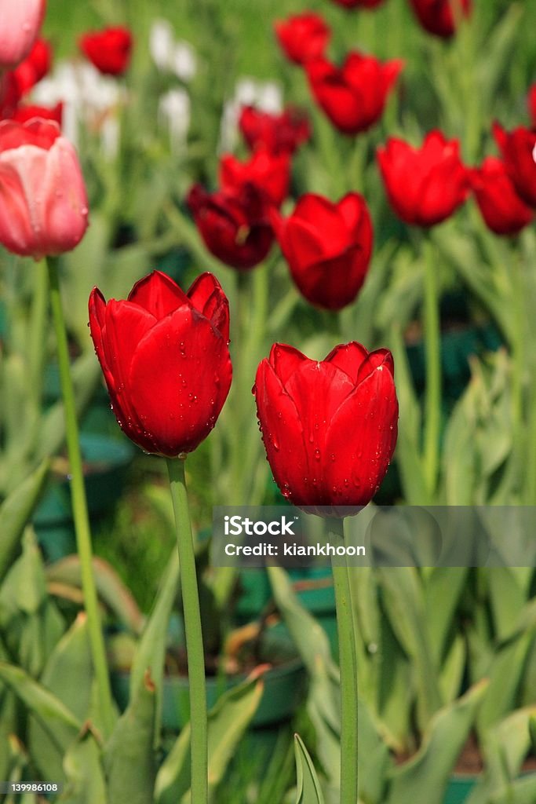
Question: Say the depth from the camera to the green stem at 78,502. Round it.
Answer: ~89 cm

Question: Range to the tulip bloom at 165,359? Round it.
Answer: ~69 cm

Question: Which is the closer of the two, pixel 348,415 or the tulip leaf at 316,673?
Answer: pixel 348,415

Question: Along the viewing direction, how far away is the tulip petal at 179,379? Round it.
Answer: ~69 cm

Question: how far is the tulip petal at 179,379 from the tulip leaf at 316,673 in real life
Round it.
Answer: ~33 cm

